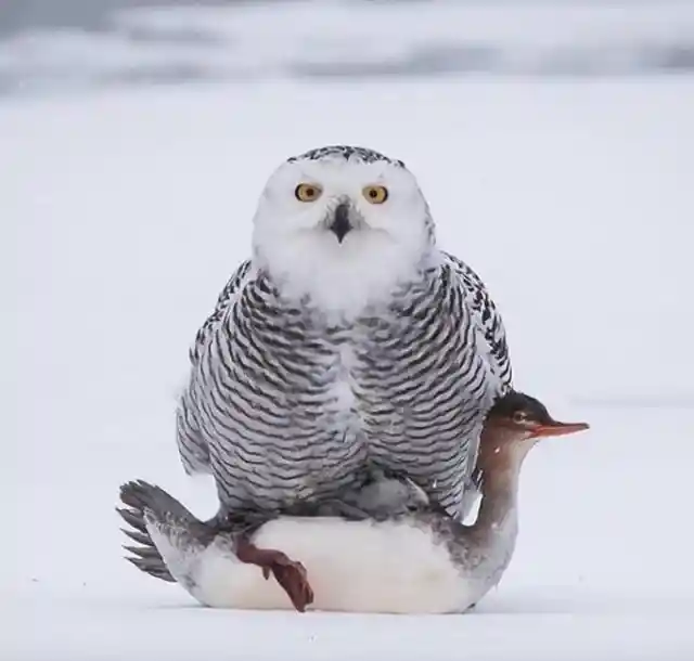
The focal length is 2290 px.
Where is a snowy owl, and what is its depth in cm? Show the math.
Position in the image: (343, 345)
Edge pixels: (291, 504), (398, 163)
Apparent size = sqrt((398 - 291)**2 + (504 - 163)**2) = 357 px
True size ~ 37.0 cm
Distance = focal length * true size / apparent size = 2290 * 37.0 / 357 = 237.3 cm
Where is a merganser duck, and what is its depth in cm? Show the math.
Position in the image: (357, 544)
Edge pixels: (139, 567), (588, 427)
Apparent size = sqrt((588 - 139)**2 + (567 - 427)**2) = 470 px
True size ~ 49.2 cm
Distance = focal length * true size / apparent size = 2290 * 49.2 / 470 = 239.7 cm
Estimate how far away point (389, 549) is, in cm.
235.7
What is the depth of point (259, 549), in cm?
238.0
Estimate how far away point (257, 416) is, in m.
2.376
